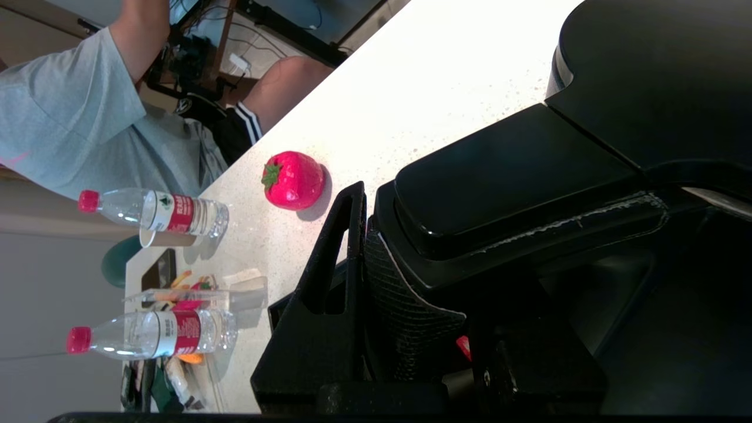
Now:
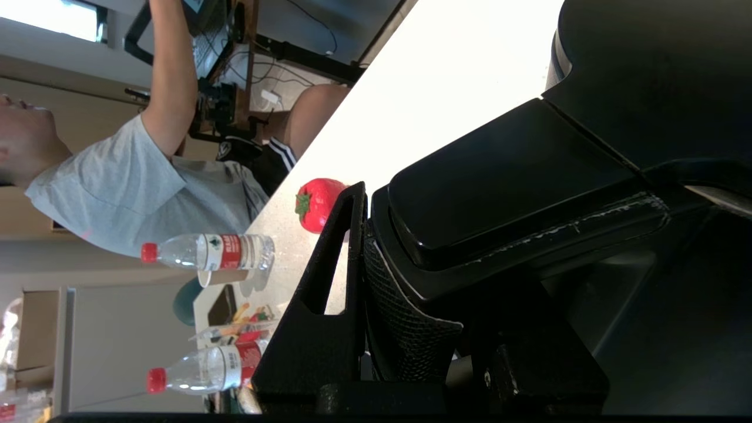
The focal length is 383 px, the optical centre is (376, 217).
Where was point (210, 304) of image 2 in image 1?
[147, 266]
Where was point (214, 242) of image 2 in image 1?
[164, 201]
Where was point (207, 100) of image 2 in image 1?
[172, 50]
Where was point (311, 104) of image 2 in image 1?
[285, 76]
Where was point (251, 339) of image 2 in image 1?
[190, 308]
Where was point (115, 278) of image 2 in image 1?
[35, 225]
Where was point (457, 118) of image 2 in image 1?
[443, 115]
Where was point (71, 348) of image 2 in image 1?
out of view
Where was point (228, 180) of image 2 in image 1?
[185, 135]
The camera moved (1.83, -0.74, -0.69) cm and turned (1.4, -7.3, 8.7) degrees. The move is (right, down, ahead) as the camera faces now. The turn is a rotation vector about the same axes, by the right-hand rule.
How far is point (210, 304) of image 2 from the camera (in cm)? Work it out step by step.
Same point in image 1: (147, 266)
Lens distortion: small
Corrected for the turn = (147, 266) rotated by (-1.4, 7.3, -8.7) degrees = (218, 301)
Parallax in x = 218 - 210 = 8 px, too small to triangulate
Estimated depth ≈ 97.6 cm
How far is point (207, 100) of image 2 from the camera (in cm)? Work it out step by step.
Same point in image 1: (172, 50)
Lens distortion: small
Corrected for the turn = (172, 50) rotated by (-1.4, 7.3, -8.7) degrees = (212, 97)
Parallax in x = 212 - 207 = 5 px, too small to triangulate
Estimated depth ≈ 110.5 cm
